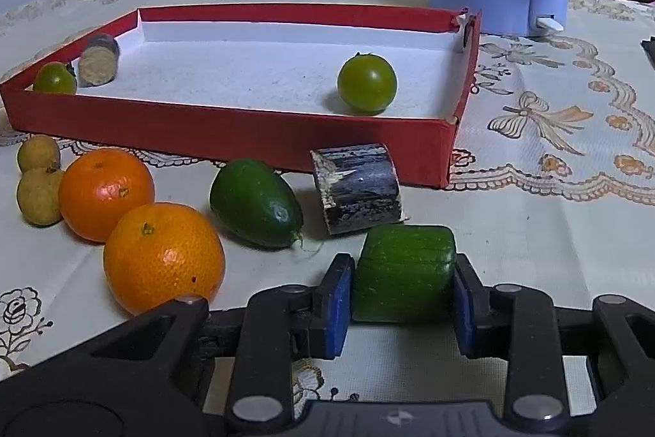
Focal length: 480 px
If the dark green oval fruit at [256, 203] were moved halfway toward the smaller green fruit at [55, 78], would it then be left of the smaller green fruit at [55, 78] in the camera's view?
A: yes
B: no
=> B: no
If the gripper always grabs whichever remaining object is closest to the camera, would it grab the dark cane stub later than the dark green oval fruit at [256, 203]?
A: yes
B: no
=> A: yes
After rotating the image 180 degrees, does the dark bark-covered cylinder at [358, 187] appear to the left of the dark green oval fruit at [256, 203]?
A: yes
B: no
=> A: yes
Someone ordered these by distance from the lens, farthest first: the green round fruit at [367, 83], then the dark green oval fruit at [256, 203]. Is that wrong or correct?
A: correct
B: wrong
=> A: correct
If the dark bark-covered cylinder at [358, 187] is tapped gently on its right side as the camera sees it, so it shifts a bit, are the smaller green fruit at [55, 78] and the dark bark-covered cylinder at [358, 187] further apart or closer together afterwards?
A: further apart
B: closer together
=> B: closer together
The cream embroidered cloth at [595, 240] never gets reached by a sideways scan starting at the image centre if the scan goes which way, right or left?
A: left
B: right
=> A: left
